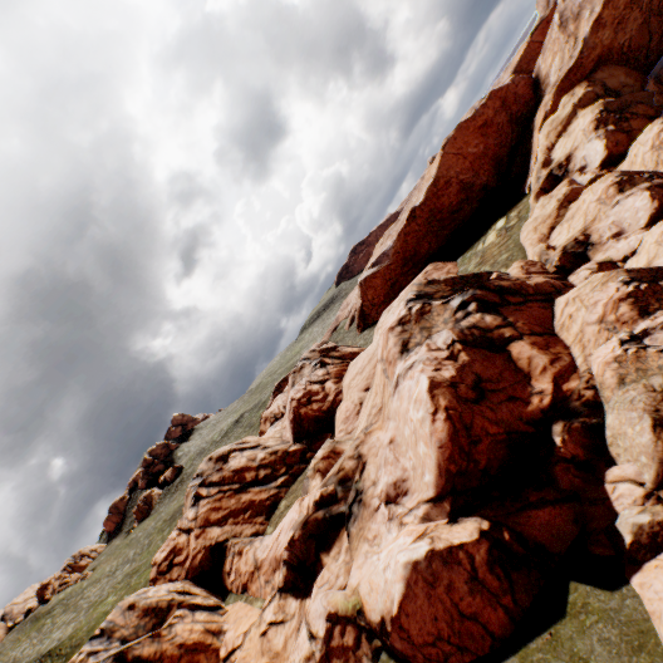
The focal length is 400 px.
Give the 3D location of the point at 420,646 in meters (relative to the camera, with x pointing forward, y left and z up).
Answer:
(12.68, -2.80, -10.04)

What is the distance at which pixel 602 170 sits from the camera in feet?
100

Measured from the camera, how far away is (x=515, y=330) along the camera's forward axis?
1767cm

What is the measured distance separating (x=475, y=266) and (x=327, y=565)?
30.7m

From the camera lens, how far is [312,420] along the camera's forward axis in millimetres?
37913

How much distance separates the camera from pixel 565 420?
14222mm

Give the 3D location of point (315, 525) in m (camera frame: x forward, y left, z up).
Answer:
(21.54, 0.88, -10.61)

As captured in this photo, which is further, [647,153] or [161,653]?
[647,153]

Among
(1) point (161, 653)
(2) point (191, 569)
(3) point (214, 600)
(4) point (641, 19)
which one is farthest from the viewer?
(4) point (641, 19)

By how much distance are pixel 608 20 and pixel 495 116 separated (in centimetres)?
2015

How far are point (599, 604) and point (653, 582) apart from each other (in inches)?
57.4

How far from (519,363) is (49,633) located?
219 ft

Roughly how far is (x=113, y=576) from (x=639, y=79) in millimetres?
81988

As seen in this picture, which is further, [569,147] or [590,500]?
[569,147]

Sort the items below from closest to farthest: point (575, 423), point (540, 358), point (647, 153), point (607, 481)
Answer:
point (607, 481) < point (575, 423) < point (540, 358) < point (647, 153)

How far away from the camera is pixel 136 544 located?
6082 cm

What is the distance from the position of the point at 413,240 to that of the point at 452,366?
39448 mm

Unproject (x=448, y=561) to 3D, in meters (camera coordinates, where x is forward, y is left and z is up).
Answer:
(12.98, -3.76, -7.46)

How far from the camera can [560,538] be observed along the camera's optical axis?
12.5 meters

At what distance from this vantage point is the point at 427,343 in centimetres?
1976

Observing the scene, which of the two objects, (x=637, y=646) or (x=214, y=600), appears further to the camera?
(x=214, y=600)

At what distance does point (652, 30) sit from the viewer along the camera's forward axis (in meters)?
36.1

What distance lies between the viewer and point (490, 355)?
683 inches
